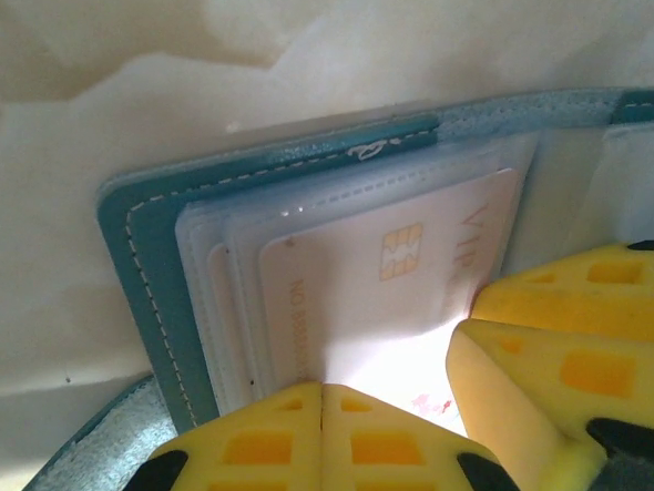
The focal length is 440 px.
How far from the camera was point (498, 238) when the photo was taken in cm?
9.7

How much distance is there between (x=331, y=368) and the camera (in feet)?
0.30

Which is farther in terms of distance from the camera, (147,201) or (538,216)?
(538,216)

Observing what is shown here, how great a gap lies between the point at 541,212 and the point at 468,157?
31 mm

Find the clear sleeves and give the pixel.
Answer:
[211,298]

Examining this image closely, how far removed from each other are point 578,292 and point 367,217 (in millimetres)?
48

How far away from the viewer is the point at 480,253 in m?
0.10

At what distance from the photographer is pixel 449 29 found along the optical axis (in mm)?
72

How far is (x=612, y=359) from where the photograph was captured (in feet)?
0.23

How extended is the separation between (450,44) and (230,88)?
39 millimetres

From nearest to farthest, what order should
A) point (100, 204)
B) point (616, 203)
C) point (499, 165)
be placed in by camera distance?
point (100, 204) → point (499, 165) → point (616, 203)

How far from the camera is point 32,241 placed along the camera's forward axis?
6.0cm

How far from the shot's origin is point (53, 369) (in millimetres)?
73

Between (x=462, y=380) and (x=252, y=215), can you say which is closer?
(x=252, y=215)

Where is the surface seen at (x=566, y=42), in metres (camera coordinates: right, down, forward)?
(0.047, -0.040, 0.086)

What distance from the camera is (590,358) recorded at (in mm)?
73

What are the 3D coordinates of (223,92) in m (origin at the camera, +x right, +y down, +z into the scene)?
(-0.015, -0.022, 0.061)

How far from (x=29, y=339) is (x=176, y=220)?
0.03 m
